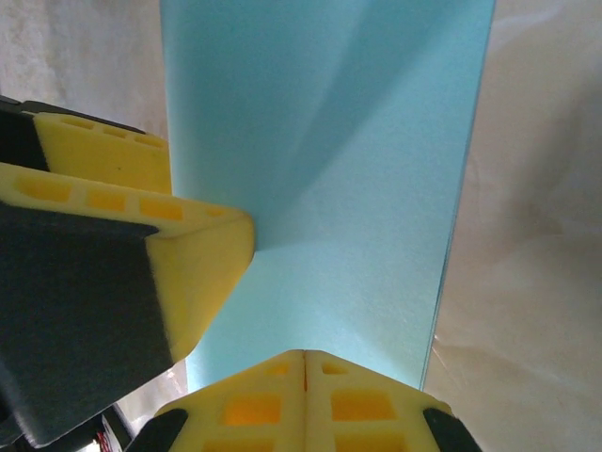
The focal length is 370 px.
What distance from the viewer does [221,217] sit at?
9.5cm

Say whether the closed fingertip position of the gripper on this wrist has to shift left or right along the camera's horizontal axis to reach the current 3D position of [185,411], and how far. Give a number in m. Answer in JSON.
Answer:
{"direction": "left", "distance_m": 0.021}

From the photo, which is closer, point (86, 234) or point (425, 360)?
point (86, 234)

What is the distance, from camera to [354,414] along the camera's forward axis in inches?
2.86

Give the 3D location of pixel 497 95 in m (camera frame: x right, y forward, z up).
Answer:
(0.035, 0.066, 0.024)

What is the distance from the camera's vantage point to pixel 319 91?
95 millimetres

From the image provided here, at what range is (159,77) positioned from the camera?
0.517 ft

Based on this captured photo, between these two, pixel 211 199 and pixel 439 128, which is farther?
pixel 211 199

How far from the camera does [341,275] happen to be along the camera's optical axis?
0.338 feet

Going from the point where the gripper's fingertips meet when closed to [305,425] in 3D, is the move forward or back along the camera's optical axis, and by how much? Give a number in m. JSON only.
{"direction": "back", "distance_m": 0.033}

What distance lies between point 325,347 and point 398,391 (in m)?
0.044

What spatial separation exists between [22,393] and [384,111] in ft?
0.316

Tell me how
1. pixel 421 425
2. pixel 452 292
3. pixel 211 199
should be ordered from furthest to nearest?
pixel 211 199 > pixel 452 292 > pixel 421 425

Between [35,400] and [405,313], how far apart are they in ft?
0.274

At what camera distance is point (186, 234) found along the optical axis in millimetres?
77

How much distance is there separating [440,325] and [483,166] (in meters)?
0.037

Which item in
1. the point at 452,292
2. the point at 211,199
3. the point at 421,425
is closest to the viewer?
the point at 421,425

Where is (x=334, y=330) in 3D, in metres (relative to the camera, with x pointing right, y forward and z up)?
(0.010, 0.109, -0.030)

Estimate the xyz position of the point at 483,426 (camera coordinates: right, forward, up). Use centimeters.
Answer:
(4.1, 8.2, -4.4)

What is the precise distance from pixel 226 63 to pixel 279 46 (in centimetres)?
1.8

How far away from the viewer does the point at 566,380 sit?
6.8cm

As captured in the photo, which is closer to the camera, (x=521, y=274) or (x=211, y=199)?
(x=521, y=274)

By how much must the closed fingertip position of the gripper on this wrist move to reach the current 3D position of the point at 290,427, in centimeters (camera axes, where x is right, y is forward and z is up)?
(-0.2, -3.5, 0.4)

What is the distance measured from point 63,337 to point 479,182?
0.287 feet

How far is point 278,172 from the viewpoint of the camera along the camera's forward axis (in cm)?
10.9

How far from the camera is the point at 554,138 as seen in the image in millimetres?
62

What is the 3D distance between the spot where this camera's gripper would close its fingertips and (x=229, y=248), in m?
0.036
